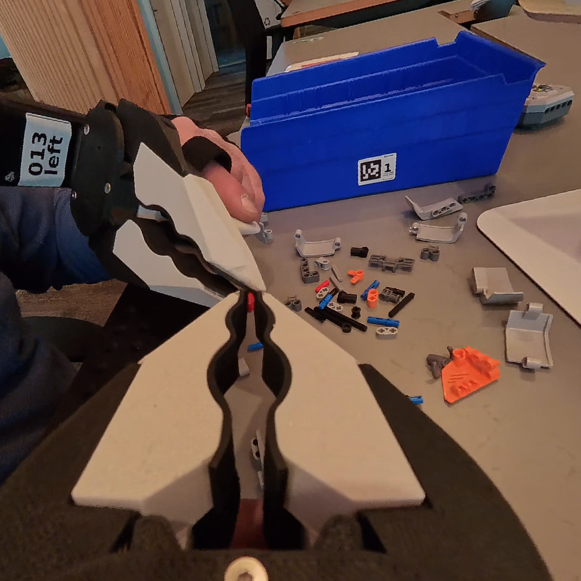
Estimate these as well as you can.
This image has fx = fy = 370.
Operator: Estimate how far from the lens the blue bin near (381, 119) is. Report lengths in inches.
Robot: 15.7 inches
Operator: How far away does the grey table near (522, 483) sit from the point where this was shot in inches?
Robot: 7.7 inches
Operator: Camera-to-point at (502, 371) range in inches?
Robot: 9.9 inches
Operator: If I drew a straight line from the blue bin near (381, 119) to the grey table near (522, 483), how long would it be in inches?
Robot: 13.3 inches
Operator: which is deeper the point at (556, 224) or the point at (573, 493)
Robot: The point at (556, 224)
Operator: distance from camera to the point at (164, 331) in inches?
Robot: 11.5 inches
